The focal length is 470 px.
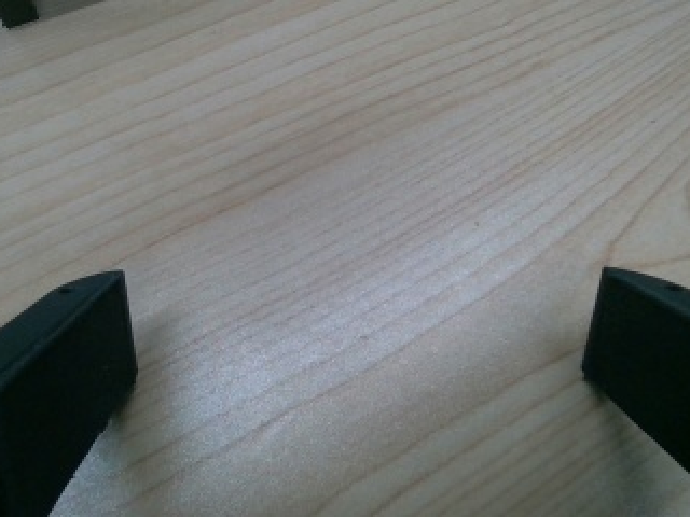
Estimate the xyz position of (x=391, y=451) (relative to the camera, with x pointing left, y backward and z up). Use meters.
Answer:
(-0.012, -0.122, -0.050)

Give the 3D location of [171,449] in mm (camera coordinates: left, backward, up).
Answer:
(45, -118, -50)

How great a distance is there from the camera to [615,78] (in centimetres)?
19.3

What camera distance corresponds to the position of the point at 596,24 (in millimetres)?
208

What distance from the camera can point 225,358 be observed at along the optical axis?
0.130 meters

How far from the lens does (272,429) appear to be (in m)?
0.122

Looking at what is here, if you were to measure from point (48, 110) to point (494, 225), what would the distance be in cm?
16.9

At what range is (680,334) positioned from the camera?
8.1 cm

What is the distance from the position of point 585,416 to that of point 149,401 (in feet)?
0.386

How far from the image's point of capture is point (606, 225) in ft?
0.524

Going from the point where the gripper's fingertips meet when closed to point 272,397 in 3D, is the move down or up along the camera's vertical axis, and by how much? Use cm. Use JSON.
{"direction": "down", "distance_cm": 3.2}

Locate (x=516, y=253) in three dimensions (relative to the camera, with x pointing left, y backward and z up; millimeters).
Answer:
(-54, -152, 2)

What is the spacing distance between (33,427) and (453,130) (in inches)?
6.21

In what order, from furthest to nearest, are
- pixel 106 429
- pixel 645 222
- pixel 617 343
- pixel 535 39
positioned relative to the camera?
pixel 535 39
pixel 645 222
pixel 106 429
pixel 617 343

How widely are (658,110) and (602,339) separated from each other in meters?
0.132

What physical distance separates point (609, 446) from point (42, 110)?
21.7 centimetres

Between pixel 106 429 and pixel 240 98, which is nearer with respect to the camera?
pixel 106 429

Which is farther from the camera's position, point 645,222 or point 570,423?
point 645,222

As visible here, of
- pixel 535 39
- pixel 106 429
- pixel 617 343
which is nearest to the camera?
pixel 617 343

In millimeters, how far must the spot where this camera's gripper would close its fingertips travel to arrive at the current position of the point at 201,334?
50

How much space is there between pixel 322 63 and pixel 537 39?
0.301ft

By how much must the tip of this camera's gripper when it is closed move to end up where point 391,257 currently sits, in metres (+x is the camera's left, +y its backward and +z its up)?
(-0.013, -0.036, 0.007)

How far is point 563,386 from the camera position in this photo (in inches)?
5.27

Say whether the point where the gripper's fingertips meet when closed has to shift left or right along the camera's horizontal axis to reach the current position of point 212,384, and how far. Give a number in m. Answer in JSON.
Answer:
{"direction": "left", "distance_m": 0.038}

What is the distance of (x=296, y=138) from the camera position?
0.555ft

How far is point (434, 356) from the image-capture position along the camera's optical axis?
0.135 m

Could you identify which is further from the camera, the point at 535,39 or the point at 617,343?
the point at 535,39
